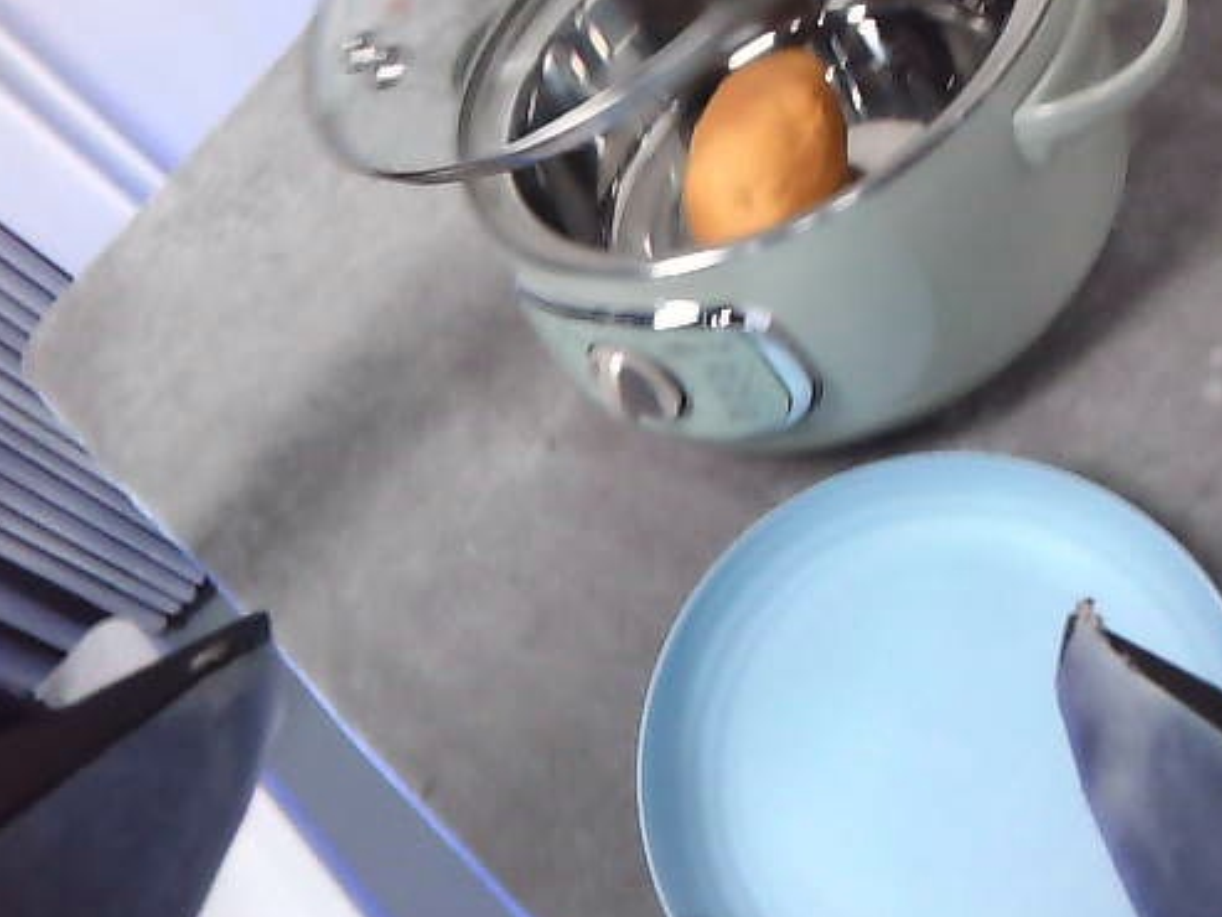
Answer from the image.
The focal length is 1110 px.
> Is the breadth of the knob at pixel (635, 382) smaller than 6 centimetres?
Yes
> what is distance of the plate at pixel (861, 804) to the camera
Estimated at 37.4 centimetres.
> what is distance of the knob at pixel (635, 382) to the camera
40.0 centimetres, roughly.
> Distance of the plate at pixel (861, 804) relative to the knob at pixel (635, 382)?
It comes to 16.3 centimetres.
